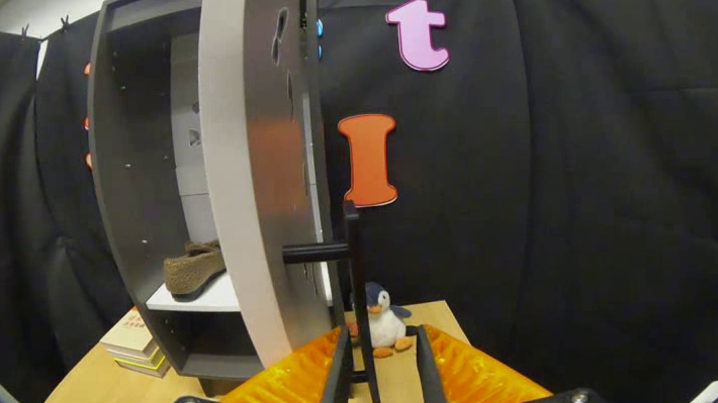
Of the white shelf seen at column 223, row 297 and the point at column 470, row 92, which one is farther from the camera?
point at column 470, row 92
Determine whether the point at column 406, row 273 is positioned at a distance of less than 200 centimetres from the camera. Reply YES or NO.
YES.
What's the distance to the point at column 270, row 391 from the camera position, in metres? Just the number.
0.092
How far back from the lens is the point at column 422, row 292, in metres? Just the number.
0.903
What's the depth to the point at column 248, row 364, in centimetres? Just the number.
61.9
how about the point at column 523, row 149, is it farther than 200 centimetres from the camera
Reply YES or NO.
NO.
